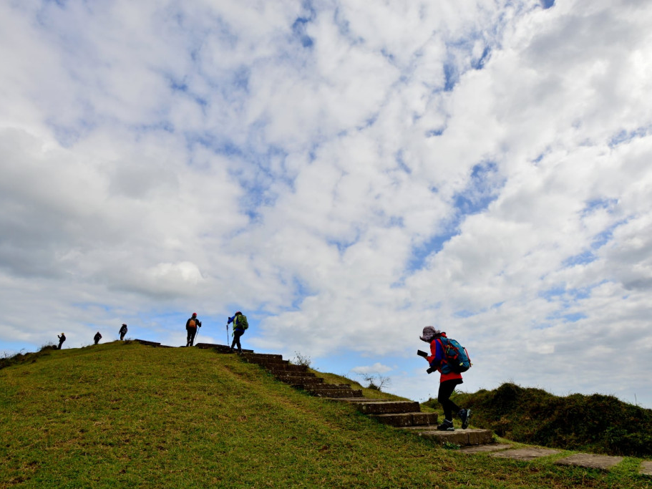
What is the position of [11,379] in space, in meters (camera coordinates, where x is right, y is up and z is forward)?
(-11.05, -4.76, 13.71)

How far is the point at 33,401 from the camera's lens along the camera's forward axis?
1085cm

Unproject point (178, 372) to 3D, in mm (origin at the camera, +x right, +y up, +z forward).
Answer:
(-5370, -4700, 14328)

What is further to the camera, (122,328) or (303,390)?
(122,328)

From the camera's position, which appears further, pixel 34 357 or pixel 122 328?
pixel 122 328

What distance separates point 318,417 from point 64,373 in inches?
373

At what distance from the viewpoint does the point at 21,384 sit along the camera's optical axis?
12.8m

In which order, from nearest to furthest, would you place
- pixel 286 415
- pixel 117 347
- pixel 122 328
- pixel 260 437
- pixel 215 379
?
1. pixel 260 437
2. pixel 286 415
3. pixel 215 379
4. pixel 117 347
5. pixel 122 328

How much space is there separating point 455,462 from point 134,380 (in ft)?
33.3

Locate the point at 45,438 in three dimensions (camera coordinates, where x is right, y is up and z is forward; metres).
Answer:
(-5.95, -4.14, 8.29)

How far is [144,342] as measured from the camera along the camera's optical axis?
25.9 meters

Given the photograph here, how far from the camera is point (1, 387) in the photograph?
12503mm

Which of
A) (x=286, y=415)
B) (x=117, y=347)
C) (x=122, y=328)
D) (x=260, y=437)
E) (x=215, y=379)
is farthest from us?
(x=122, y=328)

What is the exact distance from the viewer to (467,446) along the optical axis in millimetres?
9130

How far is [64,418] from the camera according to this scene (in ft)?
31.1

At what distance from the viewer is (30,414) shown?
9.85 meters

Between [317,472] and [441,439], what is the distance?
346 centimetres

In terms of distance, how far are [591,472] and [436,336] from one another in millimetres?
4133

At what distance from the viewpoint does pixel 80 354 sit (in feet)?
69.2

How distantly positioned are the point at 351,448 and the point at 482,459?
257 centimetres

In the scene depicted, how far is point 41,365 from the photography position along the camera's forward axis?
53.7ft

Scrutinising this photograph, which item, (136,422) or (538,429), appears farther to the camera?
(538,429)

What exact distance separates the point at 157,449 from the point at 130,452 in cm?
51
